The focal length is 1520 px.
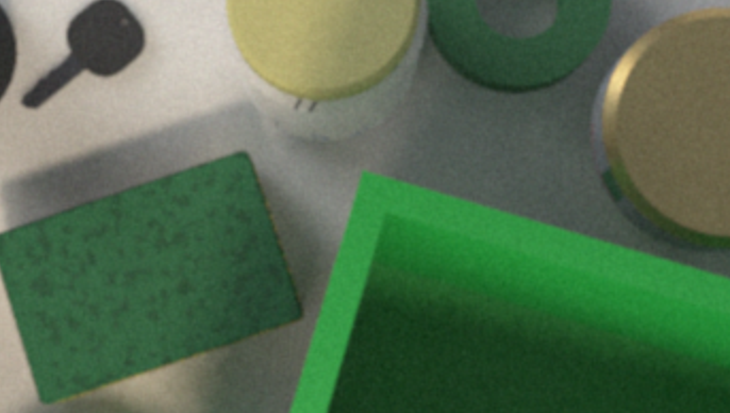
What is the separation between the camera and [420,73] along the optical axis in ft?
1.88

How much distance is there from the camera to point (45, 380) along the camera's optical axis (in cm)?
52.9

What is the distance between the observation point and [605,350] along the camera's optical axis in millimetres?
561

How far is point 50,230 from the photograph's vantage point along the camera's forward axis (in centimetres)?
53.4

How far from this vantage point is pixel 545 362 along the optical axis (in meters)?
0.56

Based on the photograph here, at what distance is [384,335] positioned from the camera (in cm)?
56.0

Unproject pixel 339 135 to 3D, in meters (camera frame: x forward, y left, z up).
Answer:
(0.551, 0.009, 0.026)

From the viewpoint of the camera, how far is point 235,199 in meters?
0.54

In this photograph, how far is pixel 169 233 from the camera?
21.04 inches

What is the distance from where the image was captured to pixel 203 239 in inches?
21.04
